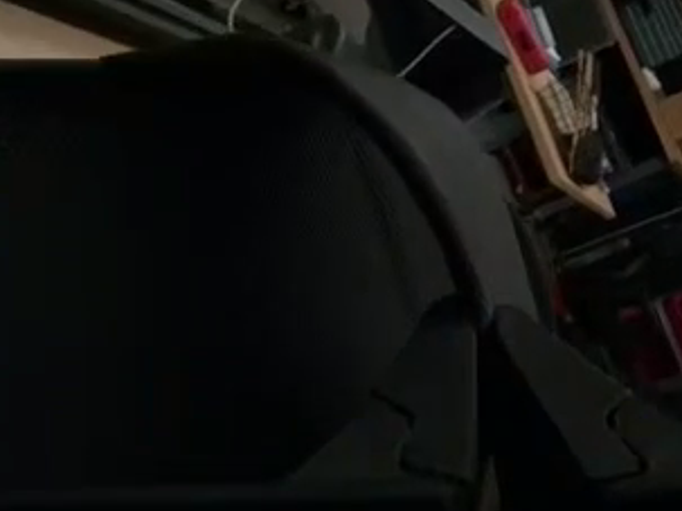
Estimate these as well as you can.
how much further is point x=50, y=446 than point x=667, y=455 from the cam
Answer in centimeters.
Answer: 9.8 cm.
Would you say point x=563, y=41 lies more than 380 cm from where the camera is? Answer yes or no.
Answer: No.
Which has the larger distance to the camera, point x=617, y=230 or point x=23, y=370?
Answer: Point x=617, y=230.
